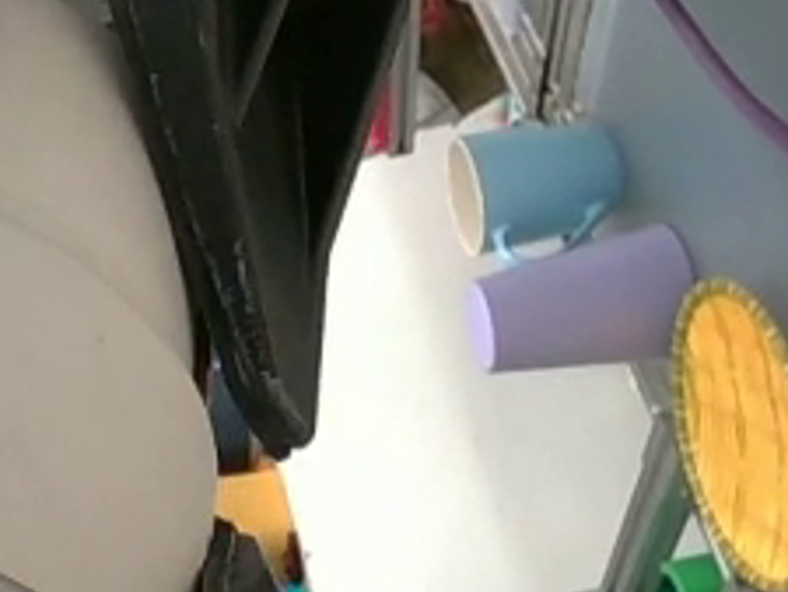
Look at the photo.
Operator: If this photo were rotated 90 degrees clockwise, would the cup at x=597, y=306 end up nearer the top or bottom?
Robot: Bottom.
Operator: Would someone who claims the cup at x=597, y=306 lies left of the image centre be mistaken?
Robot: Yes.
